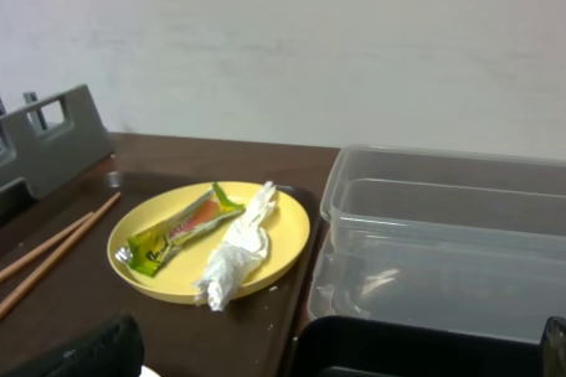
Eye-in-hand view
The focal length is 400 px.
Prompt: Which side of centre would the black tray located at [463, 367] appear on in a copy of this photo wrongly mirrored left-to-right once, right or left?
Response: Left

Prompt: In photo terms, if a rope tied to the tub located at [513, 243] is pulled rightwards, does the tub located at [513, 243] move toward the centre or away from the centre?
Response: Away from the centre

